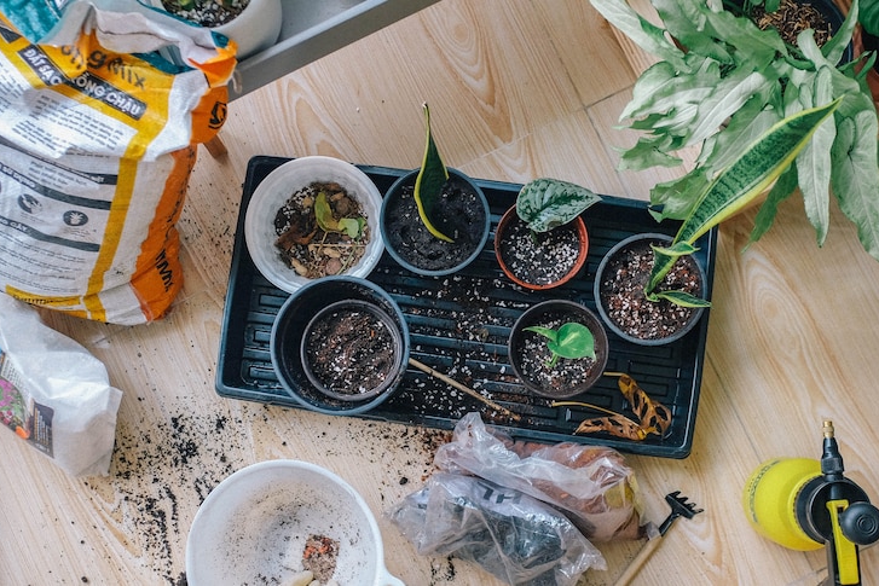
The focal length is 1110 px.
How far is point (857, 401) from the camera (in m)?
1.251
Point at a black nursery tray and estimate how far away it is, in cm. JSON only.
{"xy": [478, 334], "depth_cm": 124.3}
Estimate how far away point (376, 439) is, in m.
1.266
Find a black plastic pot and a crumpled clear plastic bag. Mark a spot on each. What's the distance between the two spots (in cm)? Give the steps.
Black plastic pot: pixel (301, 323), depth ≈ 122.5 cm
Crumpled clear plastic bag: pixel (553, 476), depth ≈ 118.3 cm
Gap across the image ≈ 31.7 cm
Depth gap = 122.5 − 118.3 = 4.2 cm
Distance = √(gap across the image² + depth gap²) = √(31.7² + 4.2²) = 32.0 cm
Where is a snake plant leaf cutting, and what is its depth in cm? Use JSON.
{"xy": [739, 190], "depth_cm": 94.4}
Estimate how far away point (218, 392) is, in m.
1.237
